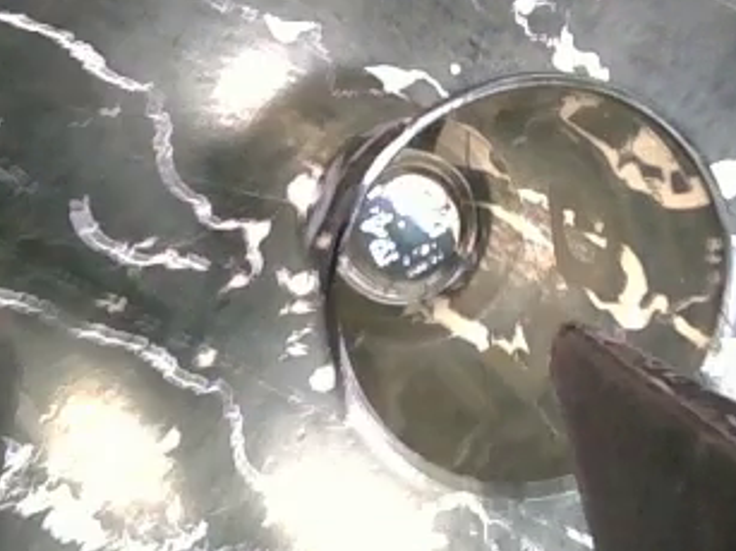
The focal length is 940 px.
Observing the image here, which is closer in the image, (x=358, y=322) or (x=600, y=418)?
(x=600, y=418)

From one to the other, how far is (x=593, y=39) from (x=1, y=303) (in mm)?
190

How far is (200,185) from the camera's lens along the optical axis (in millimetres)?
263

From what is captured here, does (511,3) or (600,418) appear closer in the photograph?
(600,418)

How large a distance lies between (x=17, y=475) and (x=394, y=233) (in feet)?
0.427

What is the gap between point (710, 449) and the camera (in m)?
0.100

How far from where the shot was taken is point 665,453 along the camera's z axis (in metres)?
0.111

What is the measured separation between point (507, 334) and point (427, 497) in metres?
0.057

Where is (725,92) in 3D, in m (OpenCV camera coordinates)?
(0.112, -0.058, 0.299)

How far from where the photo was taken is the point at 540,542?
31.3 cm

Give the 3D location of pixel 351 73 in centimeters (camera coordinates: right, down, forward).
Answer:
(-0.5, -5.9, 26.8)

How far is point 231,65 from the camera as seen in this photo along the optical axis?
0.259 m

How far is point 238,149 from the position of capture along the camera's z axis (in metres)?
0.264

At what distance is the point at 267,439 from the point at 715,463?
0.649 ft

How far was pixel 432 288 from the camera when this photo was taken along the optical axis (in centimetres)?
28.7

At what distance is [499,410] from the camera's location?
30.0 centimetres

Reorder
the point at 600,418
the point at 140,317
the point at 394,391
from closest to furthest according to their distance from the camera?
the point at 600,418 < the point at 140,317 < the point at 394,391

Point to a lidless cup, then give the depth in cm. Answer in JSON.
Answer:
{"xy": [538, 274], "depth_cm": 29.5}
